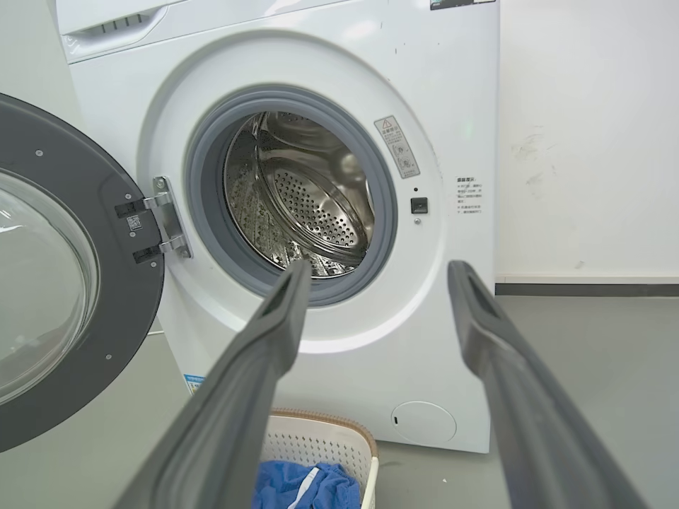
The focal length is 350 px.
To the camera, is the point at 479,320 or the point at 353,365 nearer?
the point at 479,320

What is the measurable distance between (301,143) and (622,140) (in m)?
0.807

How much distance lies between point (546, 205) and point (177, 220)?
906 millimetres

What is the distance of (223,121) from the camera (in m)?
0.505

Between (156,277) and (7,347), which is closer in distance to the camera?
(7,347)

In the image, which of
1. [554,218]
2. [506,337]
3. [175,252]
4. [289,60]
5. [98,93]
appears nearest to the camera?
[506,337]

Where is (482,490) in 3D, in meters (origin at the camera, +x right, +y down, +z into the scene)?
(0.238, 0.399, 0.561)

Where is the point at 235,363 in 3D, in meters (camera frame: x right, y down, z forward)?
(-0.022, 0.023, 0.076)

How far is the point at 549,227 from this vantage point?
941 millimetres

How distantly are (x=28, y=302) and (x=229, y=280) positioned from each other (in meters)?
0.261

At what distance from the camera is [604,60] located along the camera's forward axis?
2.446 feet

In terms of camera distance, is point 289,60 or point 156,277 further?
point 156,277

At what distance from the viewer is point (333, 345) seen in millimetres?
595

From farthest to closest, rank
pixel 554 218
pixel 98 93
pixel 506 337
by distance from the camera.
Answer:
pixel 554 218, pixel 98 93, pixel 506 337

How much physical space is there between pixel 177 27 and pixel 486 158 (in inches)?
16.53

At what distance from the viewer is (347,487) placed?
0.539 meters

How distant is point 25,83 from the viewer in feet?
3.558

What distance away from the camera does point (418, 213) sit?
0.463 meters

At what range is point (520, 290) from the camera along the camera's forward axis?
103.4cm

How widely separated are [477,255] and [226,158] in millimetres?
431

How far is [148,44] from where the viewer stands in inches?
18.66

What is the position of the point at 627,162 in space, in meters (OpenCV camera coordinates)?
(0.734, -0.237, 0.812)

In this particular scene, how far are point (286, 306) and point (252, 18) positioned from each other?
17.70 inches
